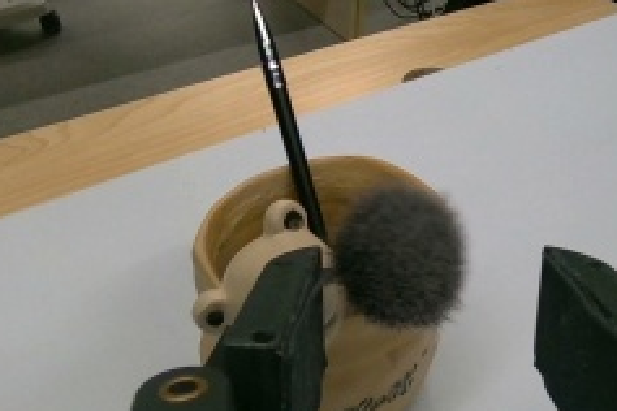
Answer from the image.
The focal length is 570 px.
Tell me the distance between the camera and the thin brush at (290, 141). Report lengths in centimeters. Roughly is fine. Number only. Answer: 18
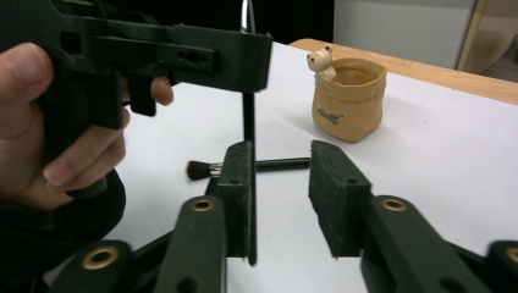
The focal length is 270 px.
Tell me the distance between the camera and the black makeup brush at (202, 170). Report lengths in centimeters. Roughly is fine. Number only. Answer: 31
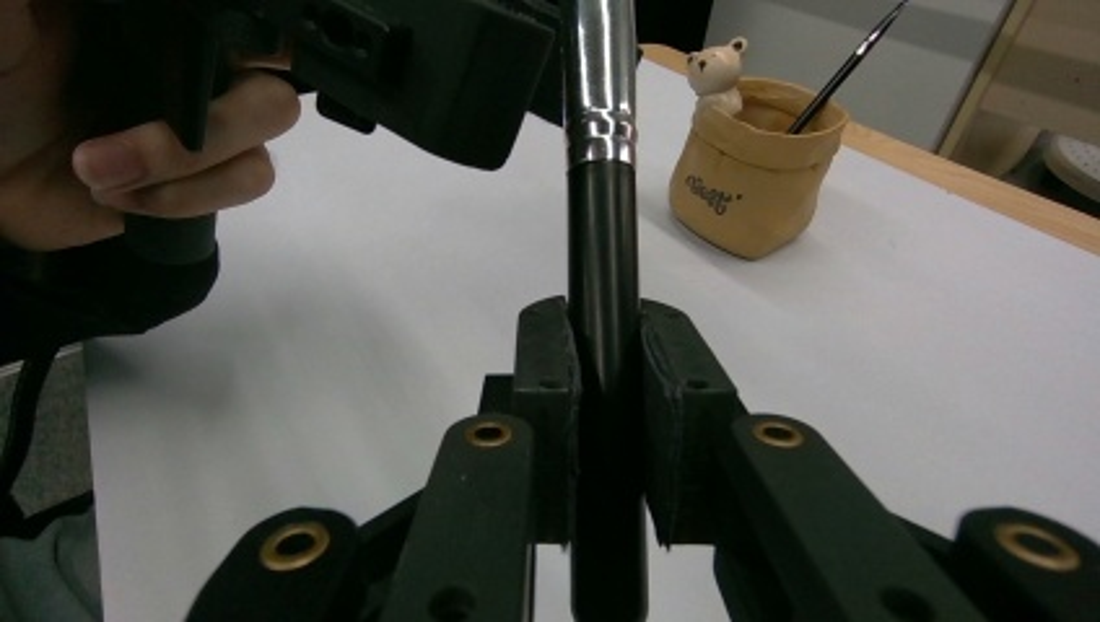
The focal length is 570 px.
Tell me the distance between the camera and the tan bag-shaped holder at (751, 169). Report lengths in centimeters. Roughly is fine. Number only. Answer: 29
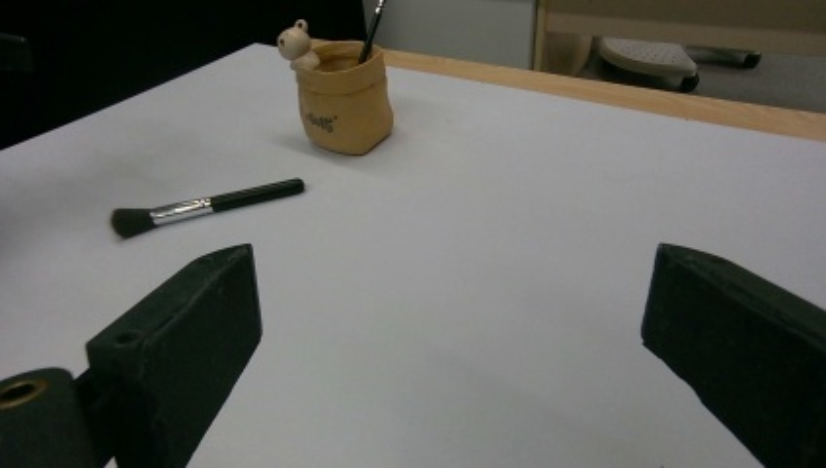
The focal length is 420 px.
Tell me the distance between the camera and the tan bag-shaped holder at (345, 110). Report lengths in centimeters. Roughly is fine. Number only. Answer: 35
